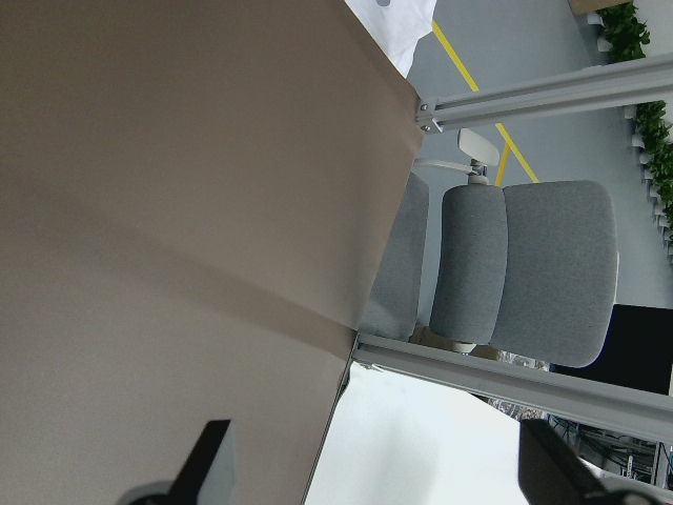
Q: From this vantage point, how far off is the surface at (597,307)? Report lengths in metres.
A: 0.972 metres.
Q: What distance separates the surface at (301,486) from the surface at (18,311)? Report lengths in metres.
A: 0.325 metres.
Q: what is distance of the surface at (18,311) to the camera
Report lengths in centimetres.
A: 29.5 centimetres.
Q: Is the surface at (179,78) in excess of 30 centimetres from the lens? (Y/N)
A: Y.
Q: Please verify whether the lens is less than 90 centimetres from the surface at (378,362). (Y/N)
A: Y.
